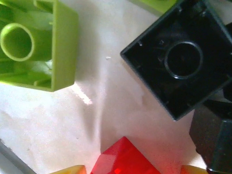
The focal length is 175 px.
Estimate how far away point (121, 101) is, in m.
0.088
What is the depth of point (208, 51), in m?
0.060
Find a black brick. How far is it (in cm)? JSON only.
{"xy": [185, 57], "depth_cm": 6.1}
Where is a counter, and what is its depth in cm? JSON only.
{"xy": [105, 111], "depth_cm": 9.0}
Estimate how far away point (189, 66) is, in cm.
6.1
